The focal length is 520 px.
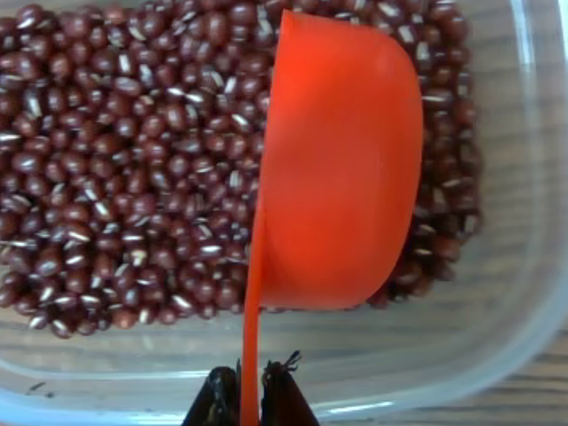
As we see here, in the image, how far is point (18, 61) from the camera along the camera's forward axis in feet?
0.44

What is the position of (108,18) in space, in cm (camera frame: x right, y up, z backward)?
(-4.7, 5.2, -13.7)

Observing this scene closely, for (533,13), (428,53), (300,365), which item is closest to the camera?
(428,53)

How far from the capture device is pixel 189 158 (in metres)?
0.14

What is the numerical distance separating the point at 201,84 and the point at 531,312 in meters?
0.13

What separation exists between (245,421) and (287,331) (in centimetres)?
11.3

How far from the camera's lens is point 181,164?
0.460 ft

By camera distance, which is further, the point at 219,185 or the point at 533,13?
the point at 533,13

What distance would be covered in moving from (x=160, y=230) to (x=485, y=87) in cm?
11.1

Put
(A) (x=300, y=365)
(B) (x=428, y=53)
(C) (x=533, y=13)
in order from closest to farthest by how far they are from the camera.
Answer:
(B) (x=428, y=53) → (C) (x=533, y=13) → (A) (x=300, y=365)

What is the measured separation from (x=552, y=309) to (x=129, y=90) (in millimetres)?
149

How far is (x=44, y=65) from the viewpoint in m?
0.14

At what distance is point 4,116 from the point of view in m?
0.14

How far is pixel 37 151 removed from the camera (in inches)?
5.51

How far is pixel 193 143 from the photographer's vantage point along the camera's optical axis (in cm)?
14.0

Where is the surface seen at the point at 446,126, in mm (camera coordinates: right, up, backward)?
(41, 22, -135)

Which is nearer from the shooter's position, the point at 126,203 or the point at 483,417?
the point at 126,203

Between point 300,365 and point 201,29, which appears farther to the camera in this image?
point 300,365

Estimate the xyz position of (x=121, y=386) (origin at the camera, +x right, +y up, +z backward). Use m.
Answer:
(-0.061, -0.065, -0.193)

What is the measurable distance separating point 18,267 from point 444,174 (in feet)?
0.39

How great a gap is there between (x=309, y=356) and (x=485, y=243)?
0.07 metres

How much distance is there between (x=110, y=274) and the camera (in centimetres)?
14.3

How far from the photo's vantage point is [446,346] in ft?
0.59
